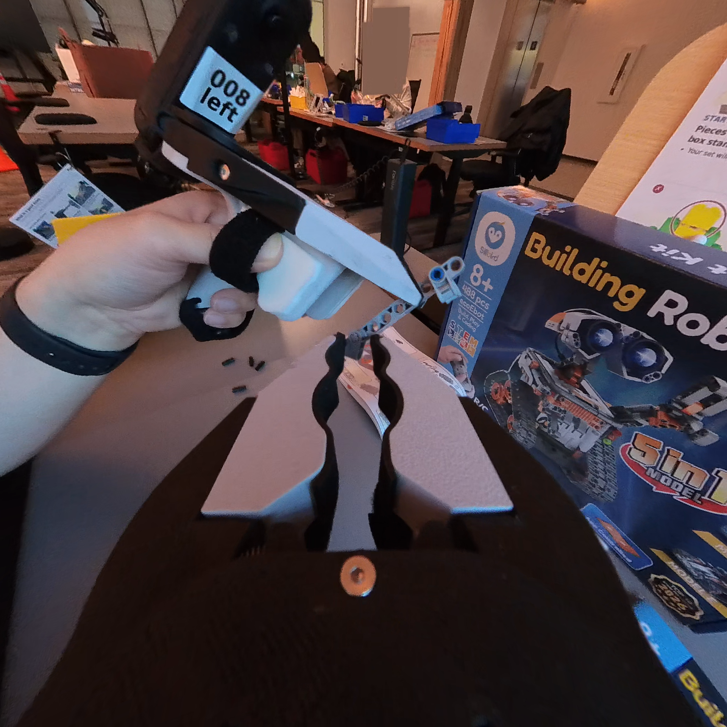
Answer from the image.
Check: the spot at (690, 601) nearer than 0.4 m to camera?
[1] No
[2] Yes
2
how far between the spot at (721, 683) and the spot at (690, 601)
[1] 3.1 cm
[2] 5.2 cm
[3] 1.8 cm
2
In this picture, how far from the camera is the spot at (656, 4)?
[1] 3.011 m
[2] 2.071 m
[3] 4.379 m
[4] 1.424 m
3
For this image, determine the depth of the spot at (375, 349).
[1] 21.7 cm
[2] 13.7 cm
2
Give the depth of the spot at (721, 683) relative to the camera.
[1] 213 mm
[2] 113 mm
1
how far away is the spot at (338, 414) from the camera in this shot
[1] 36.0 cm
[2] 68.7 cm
1
